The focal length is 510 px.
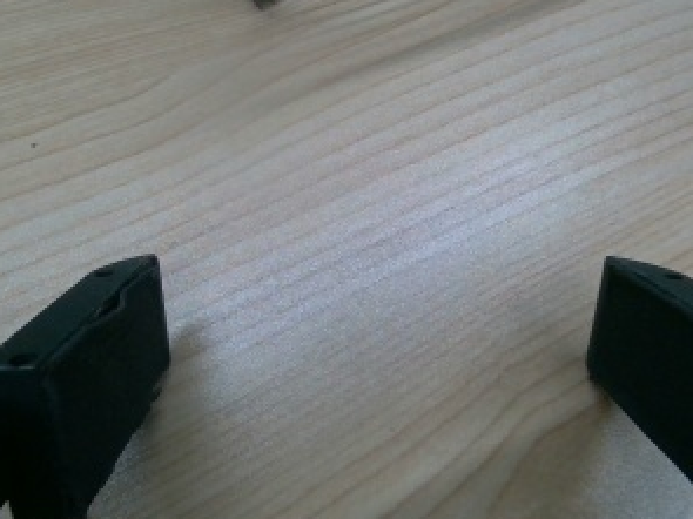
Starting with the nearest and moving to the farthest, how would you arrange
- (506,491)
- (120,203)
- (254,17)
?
1. (506,491)
2. (120,203)
3. (254,17)

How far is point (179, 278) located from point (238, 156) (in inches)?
1.35

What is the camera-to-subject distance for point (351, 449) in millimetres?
94

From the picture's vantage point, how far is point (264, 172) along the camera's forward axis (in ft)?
0.399

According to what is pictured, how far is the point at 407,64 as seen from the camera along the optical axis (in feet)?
0.459

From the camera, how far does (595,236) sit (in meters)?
0.117

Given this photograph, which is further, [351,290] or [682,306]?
[351,290]

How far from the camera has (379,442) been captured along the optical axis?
9.5 centimetres

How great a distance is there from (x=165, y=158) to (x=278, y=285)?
0.147 ft

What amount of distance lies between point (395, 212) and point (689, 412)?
67 millimetres

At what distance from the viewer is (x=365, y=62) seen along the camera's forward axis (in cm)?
14.0

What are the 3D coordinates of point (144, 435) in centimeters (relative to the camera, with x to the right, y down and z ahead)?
(-3.8, 3.3, 9.4)

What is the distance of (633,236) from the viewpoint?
117 mm

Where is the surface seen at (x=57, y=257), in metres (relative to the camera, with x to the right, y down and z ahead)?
(-0.064, -0.001, 0.109)

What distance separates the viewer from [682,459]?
0.239 feet

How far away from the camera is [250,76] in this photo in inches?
5.35

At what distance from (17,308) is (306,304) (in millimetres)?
61

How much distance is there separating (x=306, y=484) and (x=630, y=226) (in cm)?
9.0

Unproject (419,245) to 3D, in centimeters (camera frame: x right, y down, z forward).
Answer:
(1.6, -0.3, 11.4)

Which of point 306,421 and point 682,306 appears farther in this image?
point 306,421

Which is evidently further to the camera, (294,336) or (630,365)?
(294,336)

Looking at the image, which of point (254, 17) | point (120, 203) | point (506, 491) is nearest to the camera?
point (506, 491)

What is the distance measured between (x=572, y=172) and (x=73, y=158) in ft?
0.397
